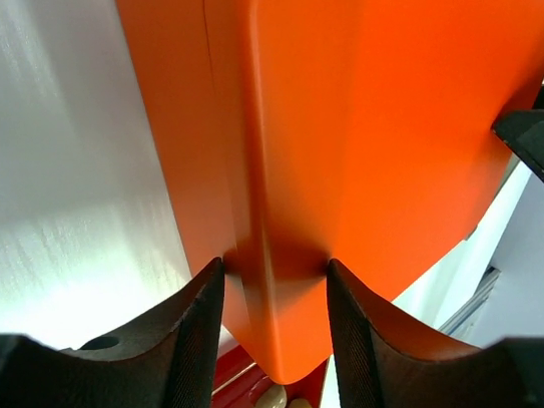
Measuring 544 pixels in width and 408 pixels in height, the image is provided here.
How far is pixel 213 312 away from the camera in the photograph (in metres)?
0.114

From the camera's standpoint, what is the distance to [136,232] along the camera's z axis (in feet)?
0.525

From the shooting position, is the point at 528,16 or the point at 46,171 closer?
the point at 46,171

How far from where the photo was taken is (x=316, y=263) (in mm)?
134

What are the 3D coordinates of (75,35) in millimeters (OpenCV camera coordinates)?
(-56, -48, 115)

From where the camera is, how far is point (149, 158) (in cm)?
14.9

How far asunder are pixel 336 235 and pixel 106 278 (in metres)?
0.095

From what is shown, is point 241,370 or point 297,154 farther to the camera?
point 241,370

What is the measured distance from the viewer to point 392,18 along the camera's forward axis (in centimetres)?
10.2

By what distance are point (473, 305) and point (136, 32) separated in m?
0.776

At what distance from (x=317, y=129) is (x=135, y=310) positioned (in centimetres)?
12.7

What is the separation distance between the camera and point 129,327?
3.34 inches

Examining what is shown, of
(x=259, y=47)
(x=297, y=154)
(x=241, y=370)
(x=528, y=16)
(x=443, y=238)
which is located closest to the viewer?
(x=259, y=47)

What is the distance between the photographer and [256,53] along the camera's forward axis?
80 mm

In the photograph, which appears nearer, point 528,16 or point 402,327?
point 402,327

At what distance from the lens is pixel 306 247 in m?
0.125

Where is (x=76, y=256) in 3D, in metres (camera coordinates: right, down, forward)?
(-0.073, 0.020, 0.148)

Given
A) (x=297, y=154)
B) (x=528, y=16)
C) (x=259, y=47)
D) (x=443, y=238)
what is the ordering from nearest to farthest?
(x=259, y=47)
(x=297, y=154)
(x=528, y=16)
(x=443, y=238)

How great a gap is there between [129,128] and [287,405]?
30.1 centimetres

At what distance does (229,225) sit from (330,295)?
3.8cm

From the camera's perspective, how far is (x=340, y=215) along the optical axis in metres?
0.129

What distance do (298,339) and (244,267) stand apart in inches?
1.86

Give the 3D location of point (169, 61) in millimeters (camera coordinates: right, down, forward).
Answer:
(-27, -38, 107)
